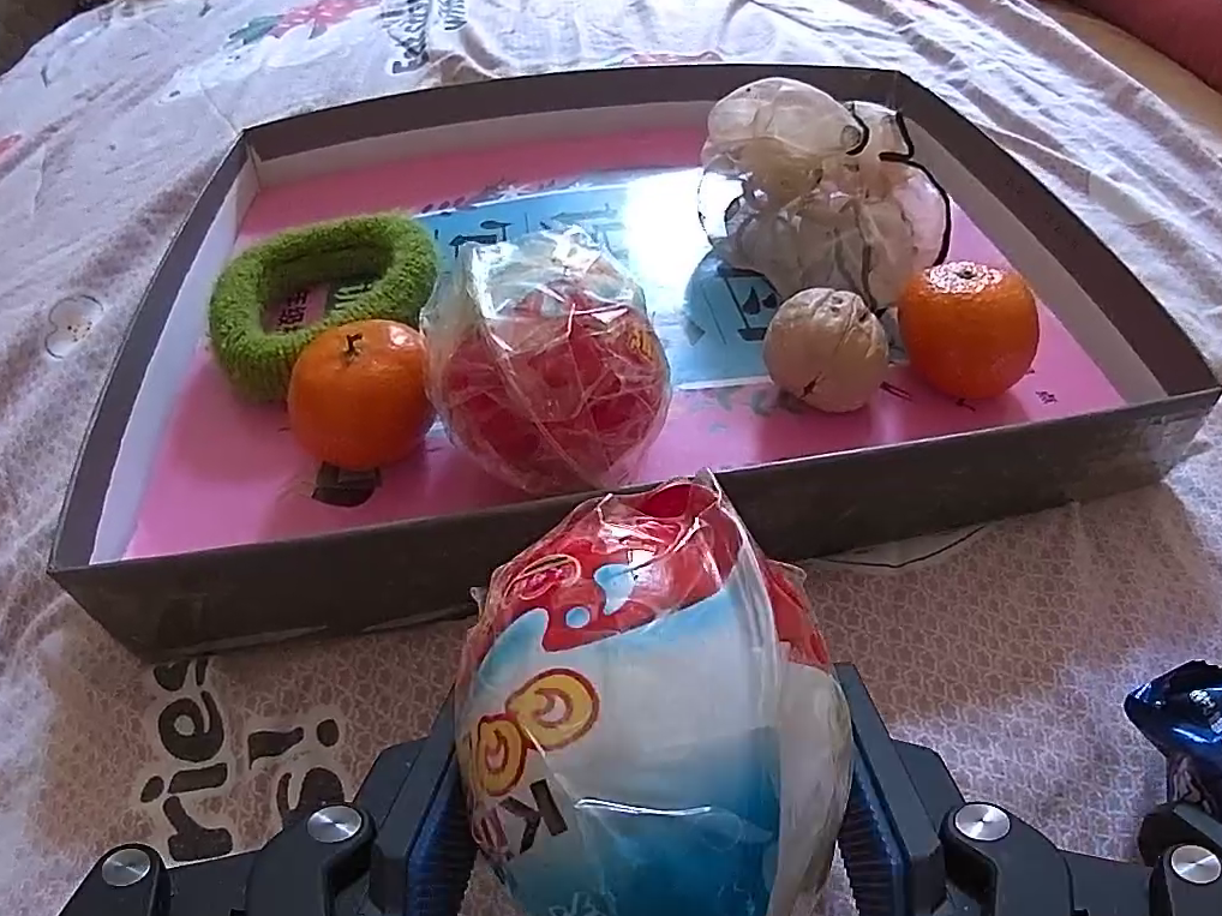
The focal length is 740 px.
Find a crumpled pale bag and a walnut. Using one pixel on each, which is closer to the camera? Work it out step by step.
Crumpled pale bag: pixel (818, 183), depth ≈ 21.1 cm
Walnut: pixel (826, 351), depth ≈ 17.3 cm
Depths: 17.3 < 21.1
Answer: walnut
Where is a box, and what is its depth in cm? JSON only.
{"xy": [419, 538], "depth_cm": 13.3}
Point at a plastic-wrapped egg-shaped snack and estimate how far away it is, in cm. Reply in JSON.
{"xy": [656, 783], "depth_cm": 6.7}
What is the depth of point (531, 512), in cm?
13.4
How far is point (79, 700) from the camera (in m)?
0.132
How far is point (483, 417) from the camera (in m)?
0.140
